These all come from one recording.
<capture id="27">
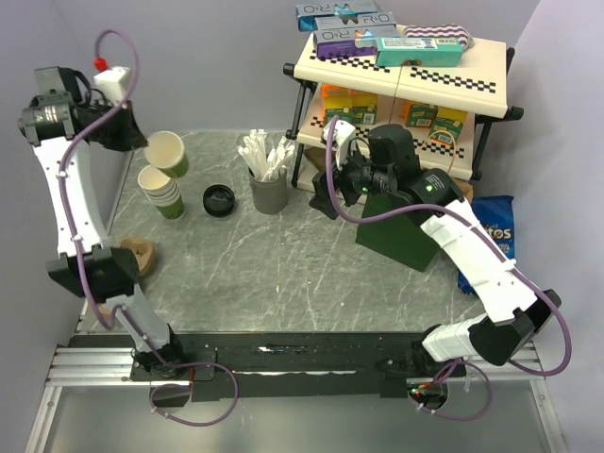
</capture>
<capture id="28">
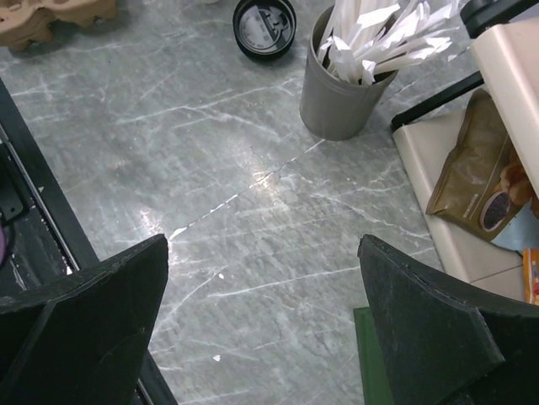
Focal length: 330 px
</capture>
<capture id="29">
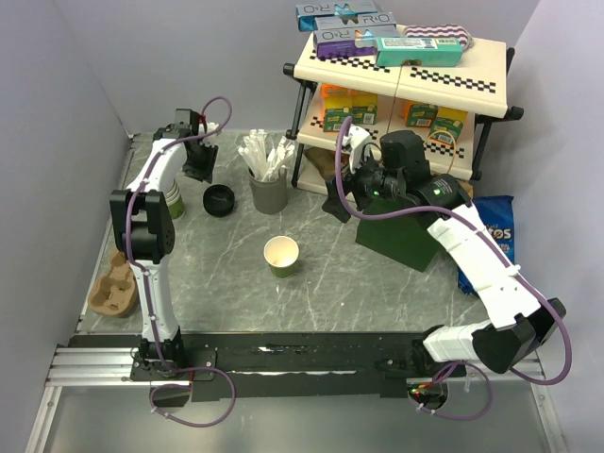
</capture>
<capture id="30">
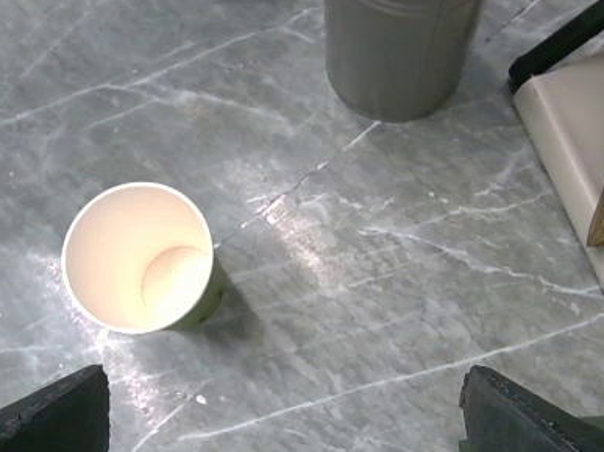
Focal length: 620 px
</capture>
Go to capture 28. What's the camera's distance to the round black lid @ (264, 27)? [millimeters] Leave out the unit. 492
